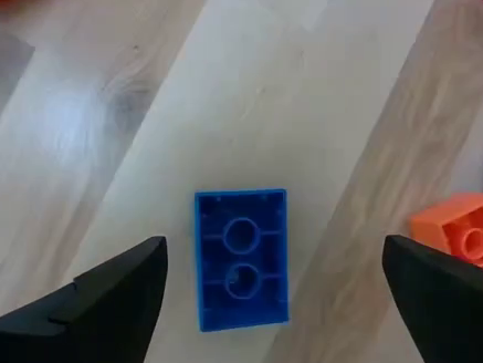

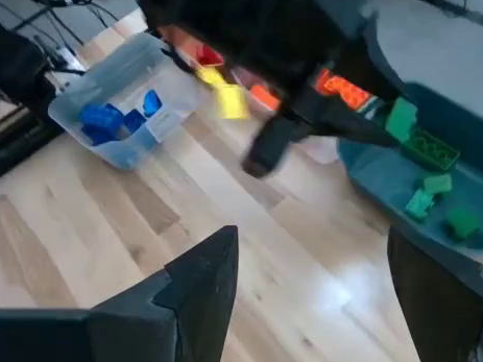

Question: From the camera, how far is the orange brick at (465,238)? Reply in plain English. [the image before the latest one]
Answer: The distance from the camera to the orange brick at (465,238) is 0.147 m.

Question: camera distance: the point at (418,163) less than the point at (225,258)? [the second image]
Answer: no

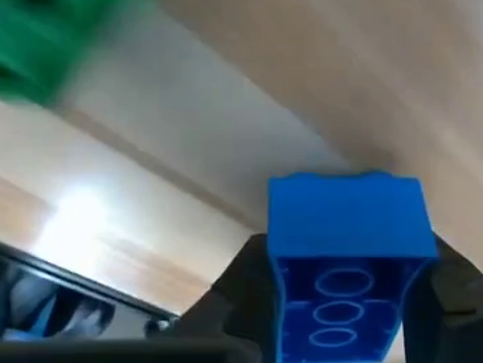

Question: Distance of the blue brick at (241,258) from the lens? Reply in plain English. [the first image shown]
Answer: The blue brick at (241,258) sits 0.132 m from the camera.

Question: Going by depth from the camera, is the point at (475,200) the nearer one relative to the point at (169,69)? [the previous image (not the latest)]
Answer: yes

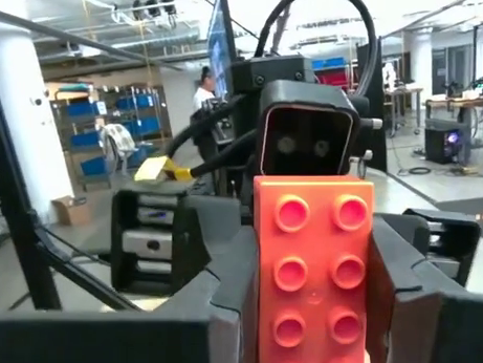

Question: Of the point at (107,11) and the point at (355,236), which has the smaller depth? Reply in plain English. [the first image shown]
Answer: Of the point at (355,236) and the point at (107,11), the one nearer the lens is the point at (107,11).

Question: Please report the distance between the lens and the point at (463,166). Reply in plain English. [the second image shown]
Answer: Measured from the camera, the point at (463,166) is 0.405 m away.

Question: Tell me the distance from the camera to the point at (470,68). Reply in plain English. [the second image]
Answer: From where the picture was taken, the point at (470,68) is about 1.465 m away.

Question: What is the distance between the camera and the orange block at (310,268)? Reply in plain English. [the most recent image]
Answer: The z-distance from the camera to the orange block at (310,268) is 0.095 m.

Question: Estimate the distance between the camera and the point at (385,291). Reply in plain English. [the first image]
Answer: The depth of the point at (385,291) is 0.165 m.

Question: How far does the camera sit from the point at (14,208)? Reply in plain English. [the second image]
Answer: Along the camera's viewing axis, the point at (14,208) is 0.568 m out.

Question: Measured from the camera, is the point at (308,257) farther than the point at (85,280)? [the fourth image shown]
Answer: no

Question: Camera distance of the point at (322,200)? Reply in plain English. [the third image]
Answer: Relative to the camera, the point at (322,200) sits at a depth of 0.089 m.

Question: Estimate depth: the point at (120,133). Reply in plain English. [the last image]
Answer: Measured from the camera, the point at (120,133) is 4.241 m away.

